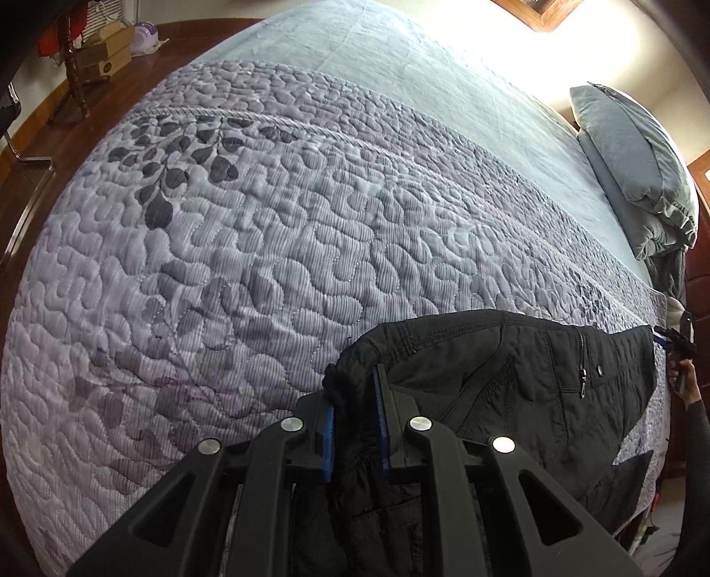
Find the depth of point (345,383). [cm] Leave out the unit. 10.6
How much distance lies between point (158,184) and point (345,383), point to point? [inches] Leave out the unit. 7.9
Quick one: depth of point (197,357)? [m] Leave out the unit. 0.134
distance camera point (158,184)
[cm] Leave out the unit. 15.7
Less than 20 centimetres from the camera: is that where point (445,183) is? No
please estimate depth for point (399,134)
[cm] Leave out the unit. 27.1
